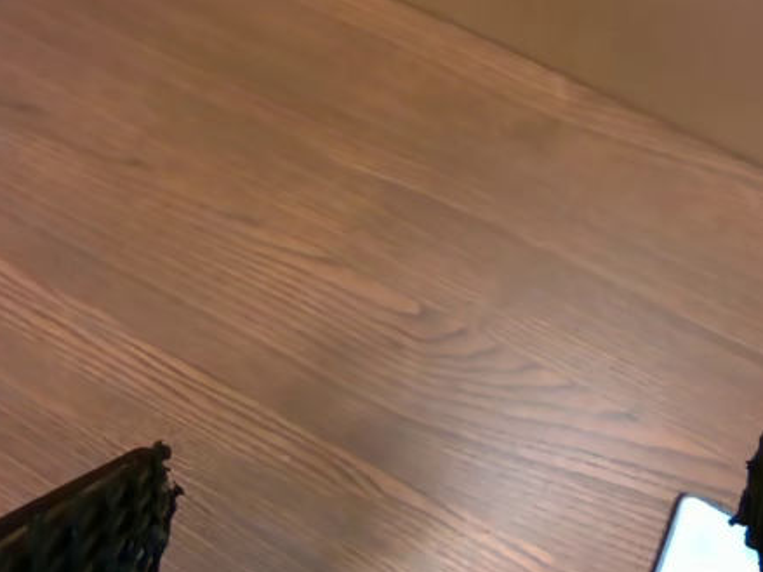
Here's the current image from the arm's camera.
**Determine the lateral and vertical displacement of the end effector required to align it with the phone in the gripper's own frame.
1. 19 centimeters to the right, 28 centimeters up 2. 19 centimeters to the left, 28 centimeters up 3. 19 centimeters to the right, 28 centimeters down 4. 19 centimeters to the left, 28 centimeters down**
3

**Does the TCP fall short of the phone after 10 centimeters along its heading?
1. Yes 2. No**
1

